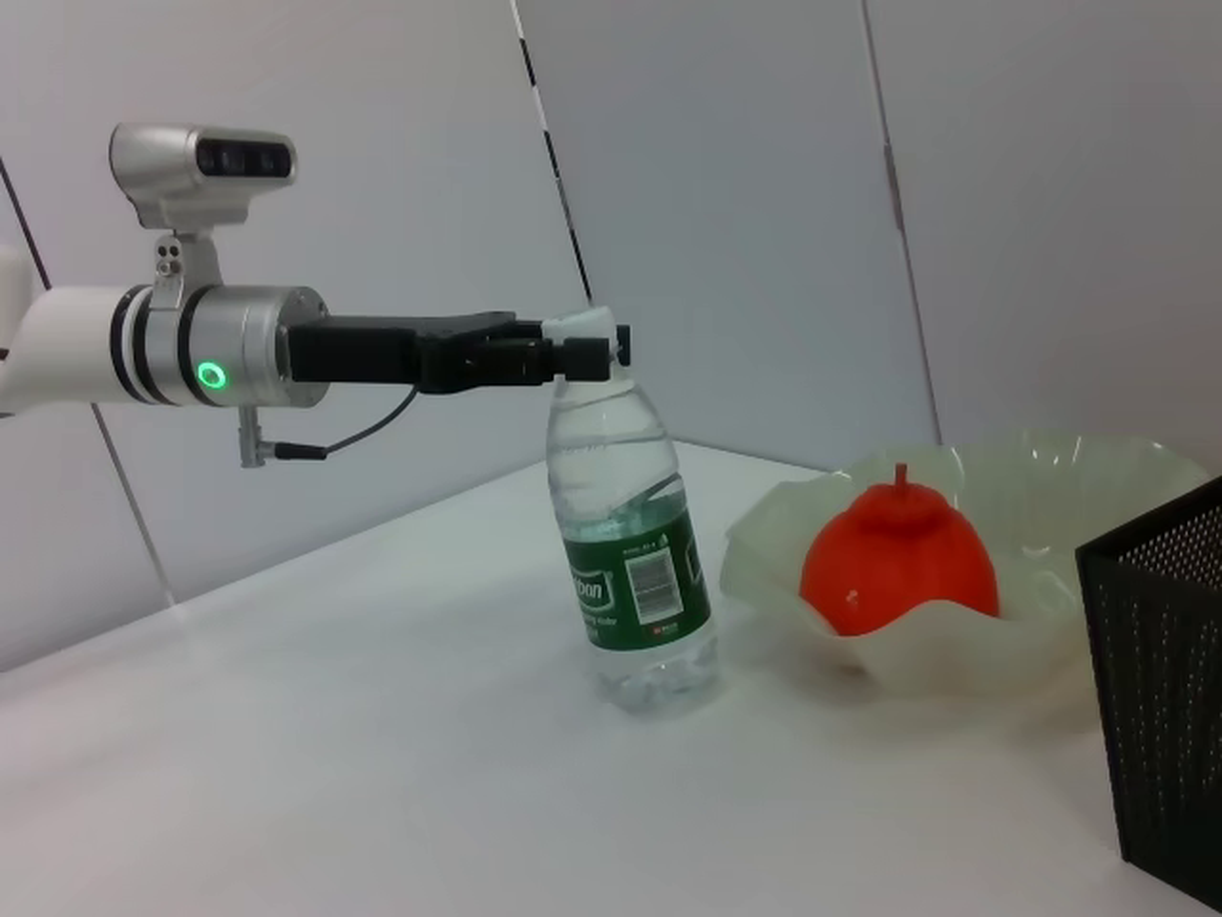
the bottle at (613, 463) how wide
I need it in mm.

58

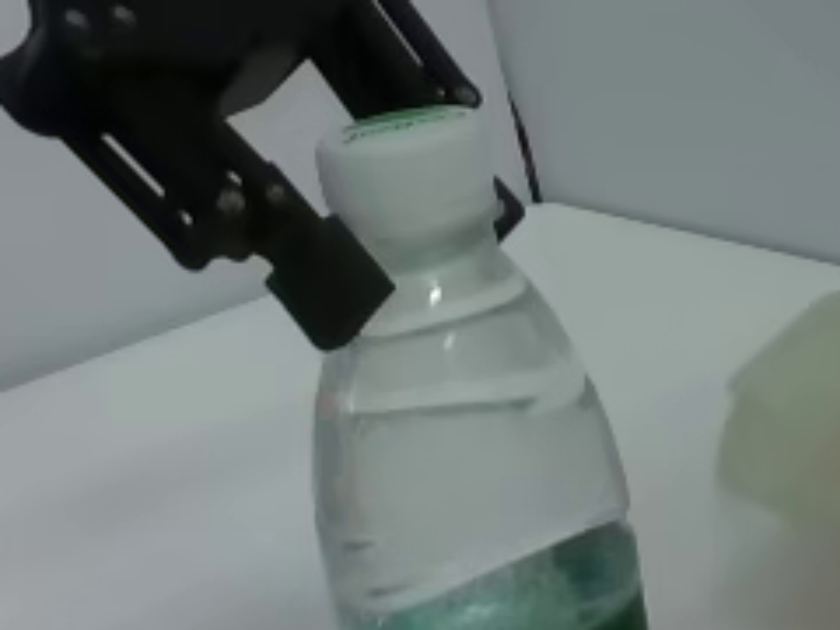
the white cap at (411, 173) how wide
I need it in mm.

31

